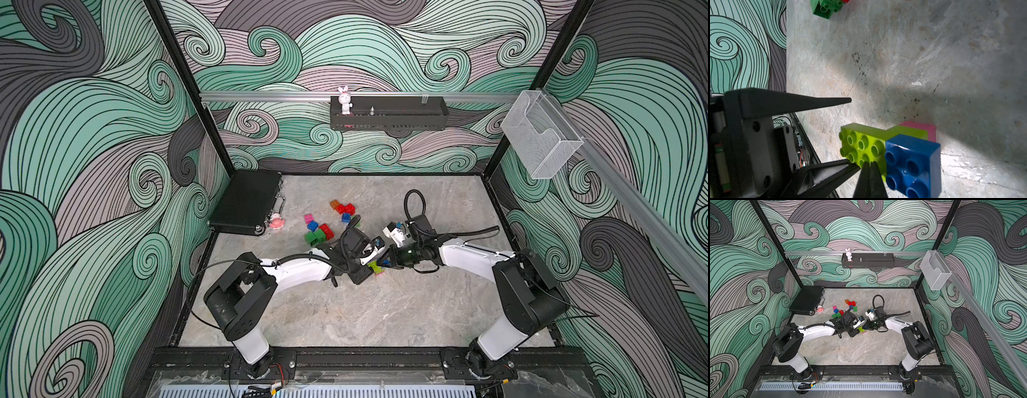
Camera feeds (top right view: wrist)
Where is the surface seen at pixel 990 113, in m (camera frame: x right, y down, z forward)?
(0.090, 0.010, 0.093)

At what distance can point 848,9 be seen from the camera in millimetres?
195

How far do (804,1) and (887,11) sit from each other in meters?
0.285

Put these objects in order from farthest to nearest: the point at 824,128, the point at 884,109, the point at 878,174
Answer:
the point at 824,128 → the point at 884,109 → the point at 878,174

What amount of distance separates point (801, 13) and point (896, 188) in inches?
16.53

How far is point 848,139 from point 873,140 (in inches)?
1.23

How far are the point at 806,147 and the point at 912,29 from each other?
1.304 ft

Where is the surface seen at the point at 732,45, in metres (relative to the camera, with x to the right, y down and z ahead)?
(-0.500, -0.184, 0.452)

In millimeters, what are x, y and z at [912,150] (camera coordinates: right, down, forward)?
(26, 28, 75)

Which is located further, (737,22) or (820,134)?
(737,22)

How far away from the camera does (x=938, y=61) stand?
0.114m

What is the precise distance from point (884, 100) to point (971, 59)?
0.092 meters

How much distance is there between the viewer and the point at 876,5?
0.515 ft

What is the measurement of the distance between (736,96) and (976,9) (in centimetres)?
17.9

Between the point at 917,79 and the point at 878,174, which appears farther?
the point at 917,79

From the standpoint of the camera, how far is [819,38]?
0.271 m

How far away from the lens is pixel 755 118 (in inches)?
3.37

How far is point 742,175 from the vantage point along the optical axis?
7.9 cm

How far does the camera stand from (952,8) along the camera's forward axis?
4.06 inches

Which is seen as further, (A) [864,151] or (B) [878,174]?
(A) [864,151]

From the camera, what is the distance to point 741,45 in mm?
465

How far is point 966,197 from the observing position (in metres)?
0.108

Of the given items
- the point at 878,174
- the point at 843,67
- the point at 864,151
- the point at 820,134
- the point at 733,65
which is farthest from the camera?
the point at 733,65
